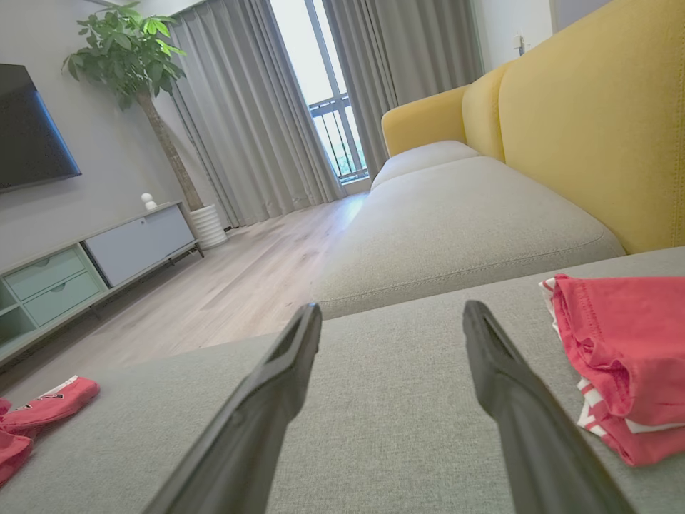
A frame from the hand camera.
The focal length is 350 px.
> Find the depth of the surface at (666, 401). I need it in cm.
15.7 centimetres.
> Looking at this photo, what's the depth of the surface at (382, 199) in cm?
113.4 centimetres.
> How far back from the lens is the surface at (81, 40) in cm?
309.1 centimetres.
